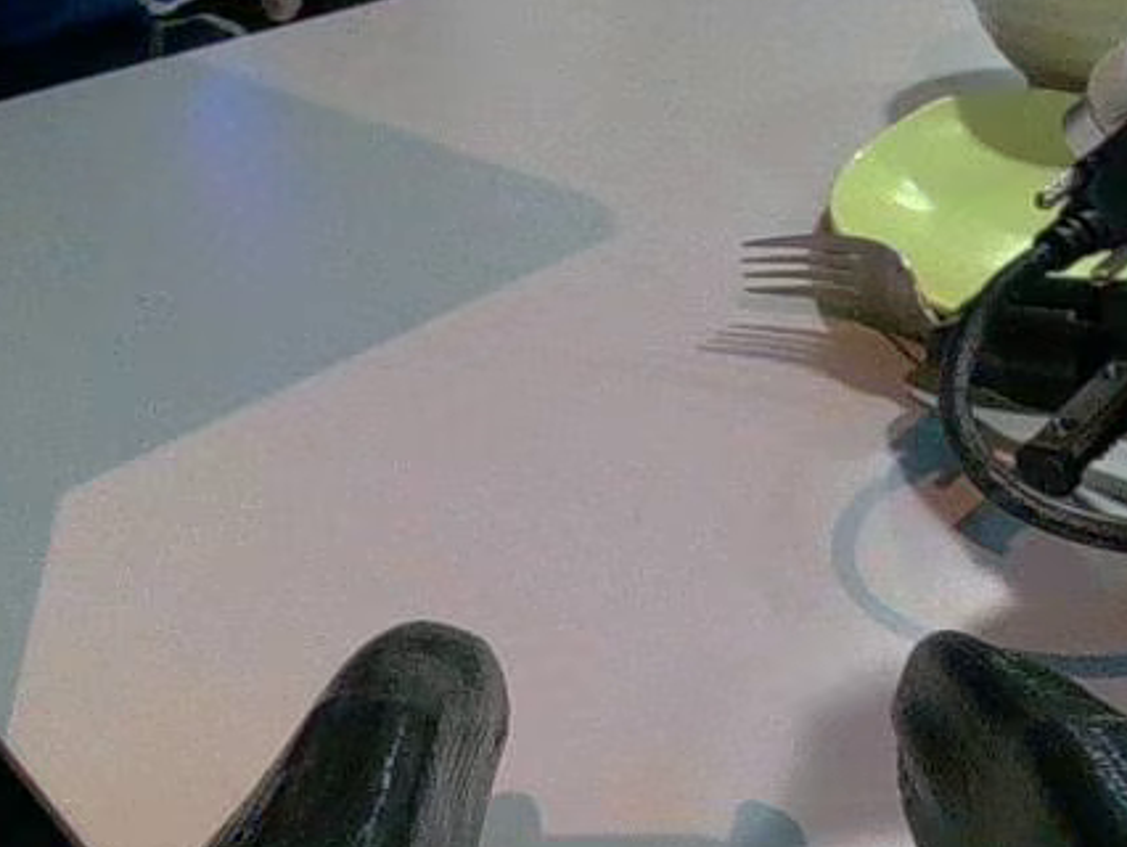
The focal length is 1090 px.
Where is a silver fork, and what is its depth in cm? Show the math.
Pixel: (861, 281)
Edge pixels: (832, 311), (856, 235)
Size in pixels = √((856 − 832)² + (311 − 235)²) = 80 px
True size ≈ 2.5 cm
Depth = focal length × true size / size in pixels = 1090 × 2.5 / 80 = 34.1 cm
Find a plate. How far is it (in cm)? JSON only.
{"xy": [945, 183], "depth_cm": 41.5}
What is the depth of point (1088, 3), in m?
0.430
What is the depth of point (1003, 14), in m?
0.459
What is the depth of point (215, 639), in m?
0.255
